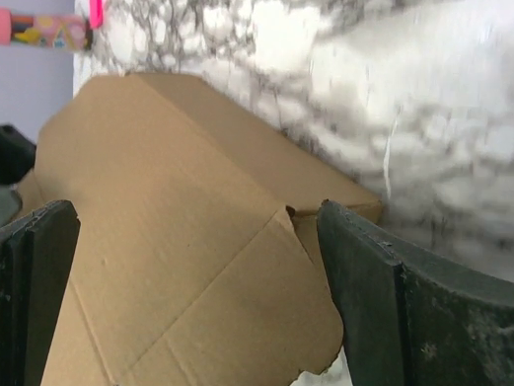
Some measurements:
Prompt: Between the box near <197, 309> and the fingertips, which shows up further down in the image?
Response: the box near <197, 309>

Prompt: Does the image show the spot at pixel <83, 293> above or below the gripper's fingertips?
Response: below

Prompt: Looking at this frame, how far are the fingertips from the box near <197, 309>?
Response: 0.036 meters

